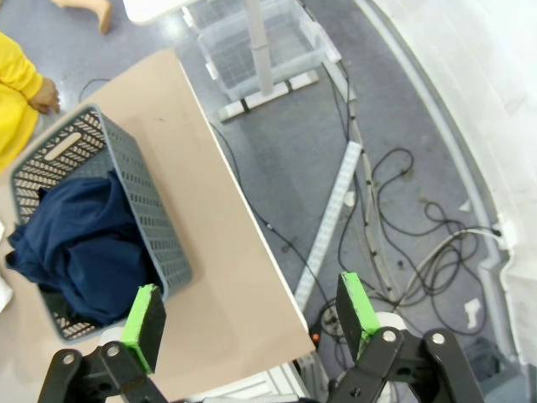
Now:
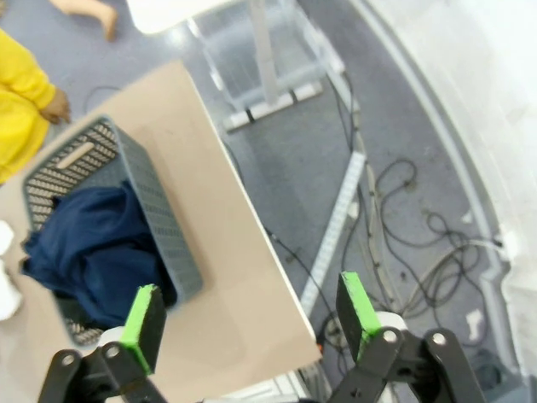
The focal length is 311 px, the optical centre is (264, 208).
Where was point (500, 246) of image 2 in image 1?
[499, 235]
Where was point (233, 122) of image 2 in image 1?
[227, 112]
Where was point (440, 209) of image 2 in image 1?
[437, 198]
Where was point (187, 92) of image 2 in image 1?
[176, 80]
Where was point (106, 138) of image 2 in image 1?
[94, 128]
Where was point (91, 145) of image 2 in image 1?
[78, 135]
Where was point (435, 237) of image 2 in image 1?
[432, 226]
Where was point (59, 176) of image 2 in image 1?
[47, 168]
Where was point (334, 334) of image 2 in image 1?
[331, 323]
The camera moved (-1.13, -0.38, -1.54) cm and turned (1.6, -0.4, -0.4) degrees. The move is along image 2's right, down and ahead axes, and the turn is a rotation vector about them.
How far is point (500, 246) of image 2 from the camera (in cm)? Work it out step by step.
In image 1: (499, 235)
Lens distortion: too large to triangulate
Depth by eye ≈ 113.4 cm
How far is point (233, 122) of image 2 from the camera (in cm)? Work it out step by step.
In image 1: (227, 112)
Lens distortion: small
With the camera's turn undone = (227, 112) rotated by (-1.6, 0.4, 0.4) degrees = (230, 121)
Shift in x = 230 - 233 = -3 px, too small to triangulate
Depth by eye ≈ 143.3 cm
